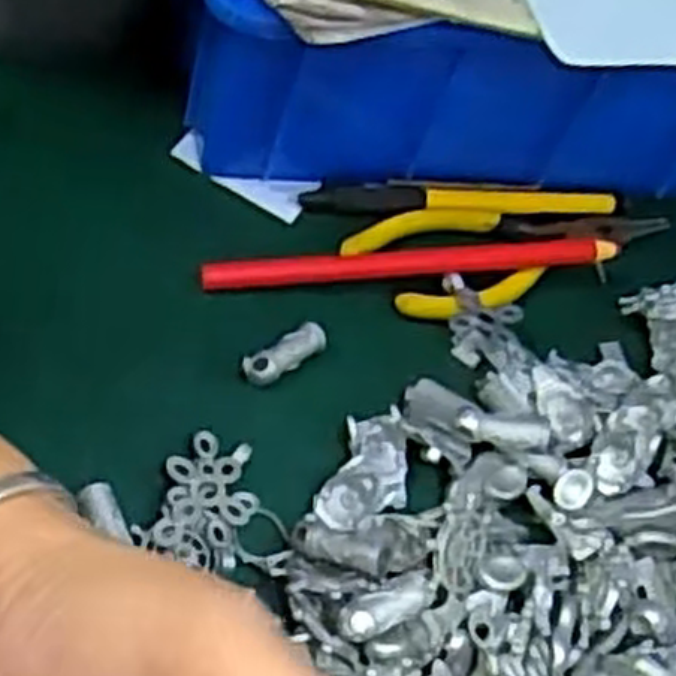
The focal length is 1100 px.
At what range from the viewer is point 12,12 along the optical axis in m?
0.424

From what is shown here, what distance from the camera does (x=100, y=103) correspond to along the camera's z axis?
1.402ft

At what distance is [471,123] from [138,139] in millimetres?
124

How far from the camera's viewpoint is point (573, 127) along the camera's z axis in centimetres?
42.8

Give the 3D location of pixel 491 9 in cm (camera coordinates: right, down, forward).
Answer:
(4.6, -10.0, 35.9)

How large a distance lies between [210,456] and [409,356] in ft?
0.292

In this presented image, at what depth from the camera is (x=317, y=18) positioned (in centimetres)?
34.6

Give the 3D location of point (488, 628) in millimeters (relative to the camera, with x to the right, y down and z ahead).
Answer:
(42, 83, 314)

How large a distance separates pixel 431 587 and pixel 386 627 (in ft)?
0.060

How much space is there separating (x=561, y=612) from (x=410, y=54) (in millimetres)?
190

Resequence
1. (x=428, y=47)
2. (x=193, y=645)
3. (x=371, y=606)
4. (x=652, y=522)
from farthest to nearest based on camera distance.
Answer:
(x=428, y=47), (x=652, y=522), (x=371, y=606), (x=193, y=645)

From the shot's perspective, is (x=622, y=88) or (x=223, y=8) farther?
(x=622, y=88)

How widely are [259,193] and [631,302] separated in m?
0.144

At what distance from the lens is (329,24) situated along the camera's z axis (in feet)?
1.135

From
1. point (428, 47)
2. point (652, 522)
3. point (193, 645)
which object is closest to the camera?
point (193, 645)

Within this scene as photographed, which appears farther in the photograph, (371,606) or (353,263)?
(353,263)

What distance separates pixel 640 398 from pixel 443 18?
0.140m

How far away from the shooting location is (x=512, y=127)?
424 mm

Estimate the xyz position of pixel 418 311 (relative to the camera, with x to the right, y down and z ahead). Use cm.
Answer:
(2.8, -0.9, 40.6)

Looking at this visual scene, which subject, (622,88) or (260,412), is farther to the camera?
(622,88)

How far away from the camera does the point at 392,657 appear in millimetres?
302

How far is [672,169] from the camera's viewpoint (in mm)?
461

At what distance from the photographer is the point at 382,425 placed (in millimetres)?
364
